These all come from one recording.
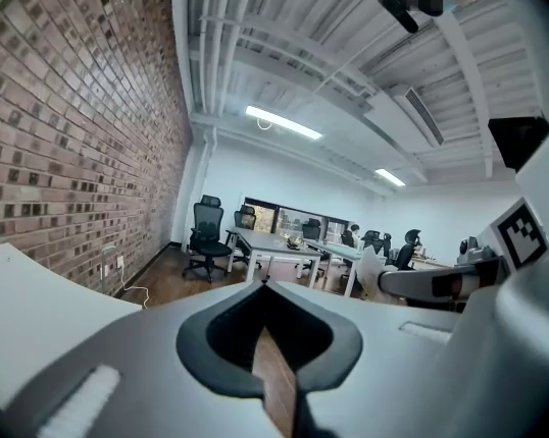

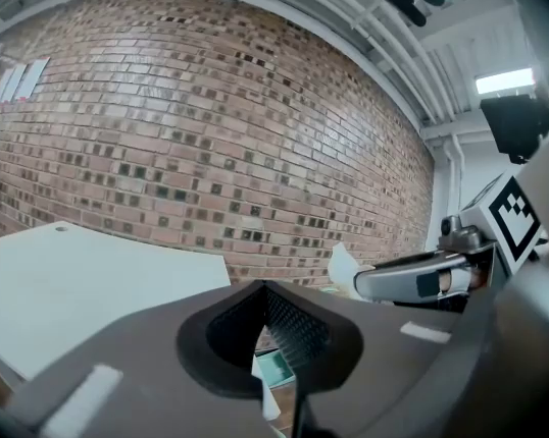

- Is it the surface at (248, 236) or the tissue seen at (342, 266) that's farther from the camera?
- Looks like the surface at (248, 236).
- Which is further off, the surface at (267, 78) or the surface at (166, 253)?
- The surface at (267, 78), it's more distant.
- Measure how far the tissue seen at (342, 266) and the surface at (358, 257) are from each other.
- They're about 1.12m apart.
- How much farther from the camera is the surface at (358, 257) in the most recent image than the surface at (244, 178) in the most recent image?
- Something like 0.44m.
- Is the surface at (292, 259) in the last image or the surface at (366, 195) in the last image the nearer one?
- The surface at (292, 259) in the last image, it seems.
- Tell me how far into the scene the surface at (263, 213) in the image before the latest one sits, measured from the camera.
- The camera is 3.55m from the surface at (263, 213) in the image before the latest one.
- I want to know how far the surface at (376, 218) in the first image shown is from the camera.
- Estimated at 4.51m.
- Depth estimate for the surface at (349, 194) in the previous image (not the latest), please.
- The camera is 4.15m from the surface at (349, 194) in the previous image (not the latest).
